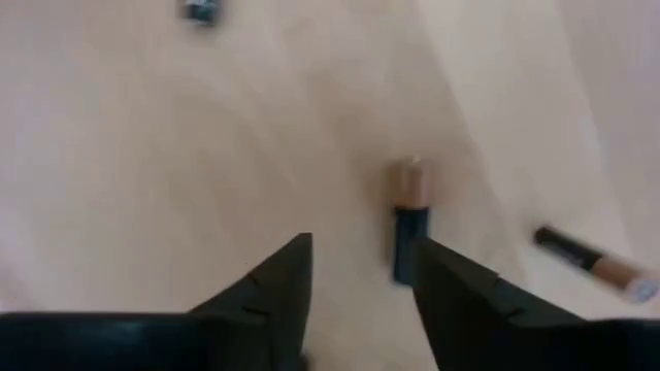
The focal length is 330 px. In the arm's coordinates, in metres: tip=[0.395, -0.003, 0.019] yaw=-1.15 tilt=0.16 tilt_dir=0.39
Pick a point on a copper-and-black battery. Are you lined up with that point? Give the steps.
Copper-and-black battery: pixel (406, 218)
Where the gripper would land: (359, 226)
Gap right in the image ≈ 0.018 m
Gap up in the image ≈ 0.003 m
Image right, in the arm's axes = (cos(yaw), sin(yaw)) = (cos(-1.15), sin(-1.15)) = (0.408, -0.913)
Image up, in the arm's axes = (-sin(yaw), cos(yaw)) = (0.913, 0.408)
Move = gap right * image right + gap up * image up = 0.018 * (0.408, -0.913) + 0.003 * (0.913, 0.408) = (0.010, -0.015) m
New position = tip + move = (0.395, -0.003) + (0.010, -0.015) = (0.405, -0.018) m
Length of the move = sqrt(0.010^2 + (-0.015)^2) = 0.018 m
Lined up (within 0.02 m)? 0.018 < 0.02, so yes
